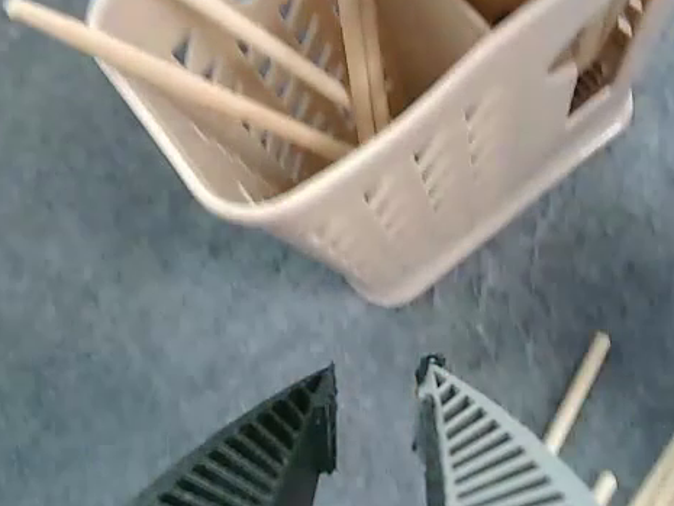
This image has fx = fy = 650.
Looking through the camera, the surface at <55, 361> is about 12.6 in away.
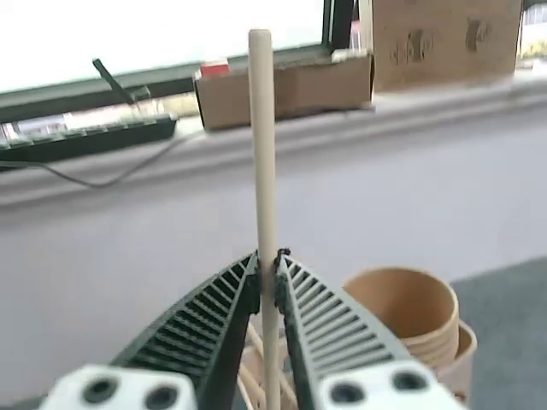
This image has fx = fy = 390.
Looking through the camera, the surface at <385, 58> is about 18.8 in away.
